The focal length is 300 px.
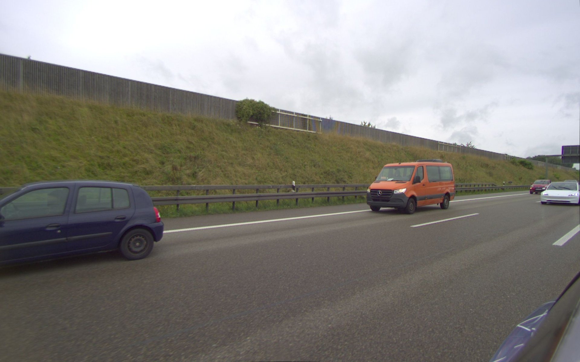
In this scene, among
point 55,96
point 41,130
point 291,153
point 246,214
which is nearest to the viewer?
point 246,214

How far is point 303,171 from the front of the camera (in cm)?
2416

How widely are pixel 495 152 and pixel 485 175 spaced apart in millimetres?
33174

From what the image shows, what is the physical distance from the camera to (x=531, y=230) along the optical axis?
8.63m

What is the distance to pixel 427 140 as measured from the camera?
172 ft

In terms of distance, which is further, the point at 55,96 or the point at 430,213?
the point at 55,96

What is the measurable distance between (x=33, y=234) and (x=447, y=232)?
30.1ft

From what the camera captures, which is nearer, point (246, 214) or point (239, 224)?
point (239, 224)

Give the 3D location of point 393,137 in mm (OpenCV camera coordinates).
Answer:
(16194, -5845, 45280)

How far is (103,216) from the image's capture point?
5166mm

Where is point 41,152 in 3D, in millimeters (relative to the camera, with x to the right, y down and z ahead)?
(-12021, -1197, 14731)

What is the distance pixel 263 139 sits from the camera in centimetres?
2635

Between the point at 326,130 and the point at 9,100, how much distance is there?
91.2 feet

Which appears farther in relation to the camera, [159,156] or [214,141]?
[214,141]

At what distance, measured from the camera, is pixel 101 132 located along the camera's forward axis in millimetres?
18012

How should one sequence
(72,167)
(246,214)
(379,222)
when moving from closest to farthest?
(379,222) < (246,214) < (72,167)

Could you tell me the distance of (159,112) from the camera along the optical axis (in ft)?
74.0

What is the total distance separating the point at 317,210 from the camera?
13955 mm

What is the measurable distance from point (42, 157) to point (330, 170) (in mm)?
19629

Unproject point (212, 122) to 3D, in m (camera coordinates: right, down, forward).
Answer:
(-6.07, -4.35, 24.84)

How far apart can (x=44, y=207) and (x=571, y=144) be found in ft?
330

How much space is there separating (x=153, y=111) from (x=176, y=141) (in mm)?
3982

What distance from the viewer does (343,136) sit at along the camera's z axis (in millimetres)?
35446
